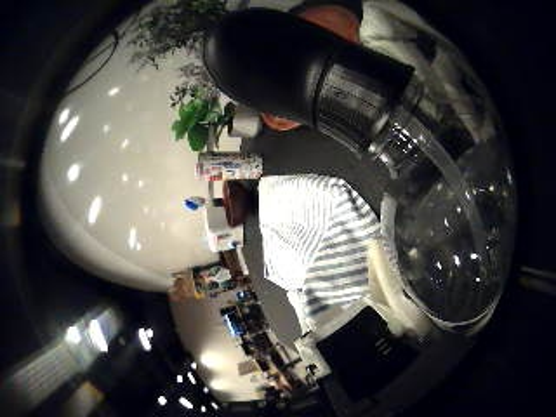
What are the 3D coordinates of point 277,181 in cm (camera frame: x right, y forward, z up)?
(0.2, 30.1, 5.7)

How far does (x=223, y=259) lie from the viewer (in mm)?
1560

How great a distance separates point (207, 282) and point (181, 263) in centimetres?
79.0

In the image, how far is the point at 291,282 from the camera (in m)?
0.294

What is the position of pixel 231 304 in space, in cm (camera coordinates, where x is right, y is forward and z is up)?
(-178.3, 431.8, -396.5)

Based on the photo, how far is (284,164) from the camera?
0.944 ft

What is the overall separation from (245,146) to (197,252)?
158.6 cm

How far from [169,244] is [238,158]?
1393mm

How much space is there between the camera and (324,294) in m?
0.122

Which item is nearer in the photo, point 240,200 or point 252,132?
point 252,132

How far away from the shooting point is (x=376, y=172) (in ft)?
0.401

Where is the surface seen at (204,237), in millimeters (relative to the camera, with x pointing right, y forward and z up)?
(-753, 1245, -324)

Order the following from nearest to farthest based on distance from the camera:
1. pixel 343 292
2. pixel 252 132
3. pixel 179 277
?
pixel 343 292
pixel 252 132
pixel 179 277

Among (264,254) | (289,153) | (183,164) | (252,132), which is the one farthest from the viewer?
(183,164)

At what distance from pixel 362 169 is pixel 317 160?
0.261 ft

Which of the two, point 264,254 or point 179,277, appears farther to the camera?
point 179,277

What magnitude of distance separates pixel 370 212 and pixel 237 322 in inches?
225.39

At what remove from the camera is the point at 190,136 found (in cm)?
26.2

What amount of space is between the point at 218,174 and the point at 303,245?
27.4cm

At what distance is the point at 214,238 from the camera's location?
0.593 metres

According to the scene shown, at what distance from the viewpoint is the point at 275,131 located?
0.304 metres

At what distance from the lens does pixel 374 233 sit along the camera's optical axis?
12.0 centimetres

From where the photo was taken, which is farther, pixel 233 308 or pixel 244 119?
pixel 233 308
